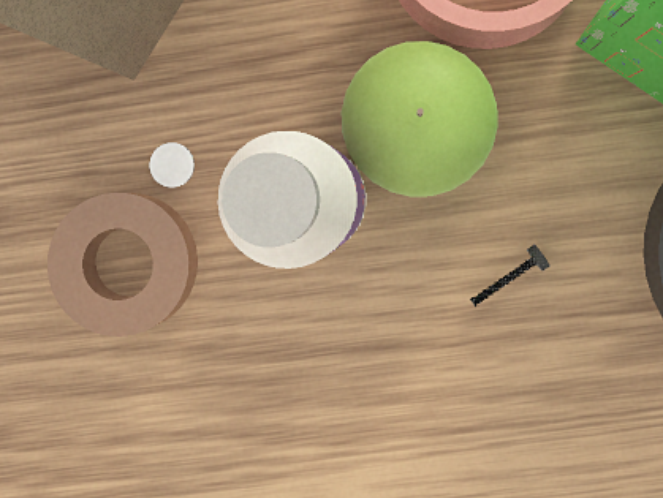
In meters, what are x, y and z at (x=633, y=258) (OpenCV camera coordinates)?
(0.136, 0.004, 0.442)

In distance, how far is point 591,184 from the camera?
44.2cm

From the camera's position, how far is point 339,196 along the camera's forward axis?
0.340 m

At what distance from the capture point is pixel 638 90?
0.438 metres

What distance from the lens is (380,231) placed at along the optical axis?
17.73 inches

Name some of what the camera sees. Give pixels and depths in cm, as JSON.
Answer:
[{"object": "bolt", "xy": [534, 261], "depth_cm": 43.7}, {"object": "bottle", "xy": [290, 199], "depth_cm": 30.9}]

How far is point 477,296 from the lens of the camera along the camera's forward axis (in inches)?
17.37

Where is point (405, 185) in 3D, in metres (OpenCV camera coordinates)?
(0.031, -0.026, 0.402)

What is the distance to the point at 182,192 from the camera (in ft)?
1.497

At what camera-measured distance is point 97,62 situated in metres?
0.399

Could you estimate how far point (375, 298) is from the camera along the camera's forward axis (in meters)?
0.452
